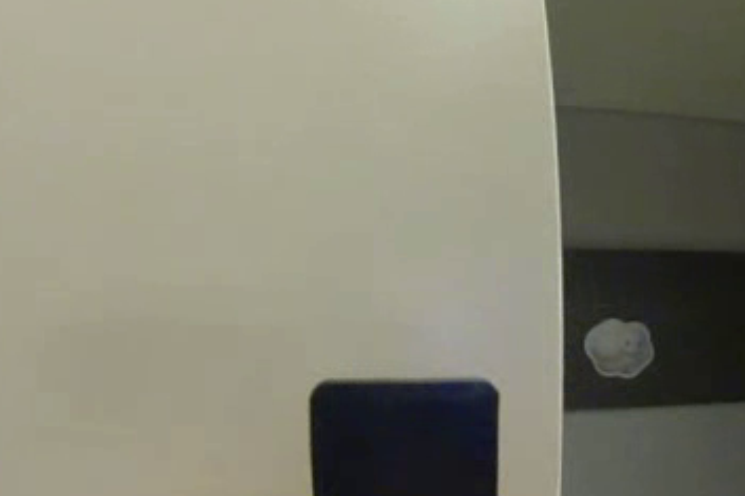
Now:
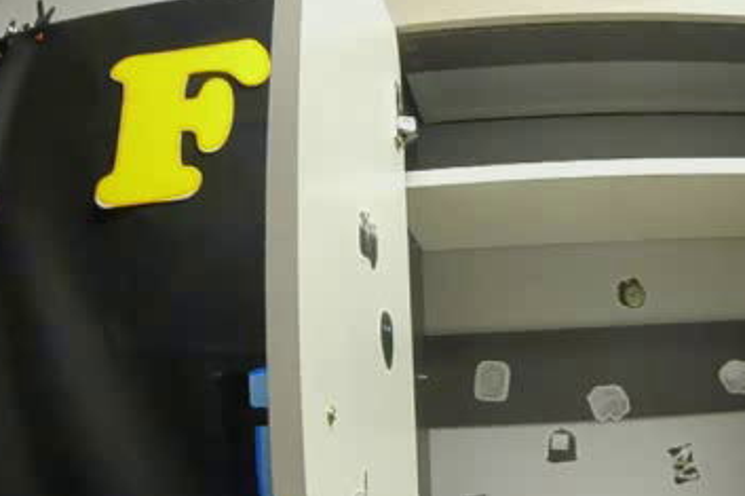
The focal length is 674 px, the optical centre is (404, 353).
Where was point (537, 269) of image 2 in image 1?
hidden
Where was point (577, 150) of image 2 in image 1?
out of view
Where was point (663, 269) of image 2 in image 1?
hidden
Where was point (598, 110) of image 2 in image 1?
out of view
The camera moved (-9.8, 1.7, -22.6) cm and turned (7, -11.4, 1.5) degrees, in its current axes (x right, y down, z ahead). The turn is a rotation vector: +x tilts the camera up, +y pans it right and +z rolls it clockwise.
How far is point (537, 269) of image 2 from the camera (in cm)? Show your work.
Match in image 1: hidden, so can't triangulate
Depth ≈ 70.3 cm
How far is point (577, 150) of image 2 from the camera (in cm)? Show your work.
Match in image 1: out of view, so can't triangulate
Depth ≈ 68.5 cm
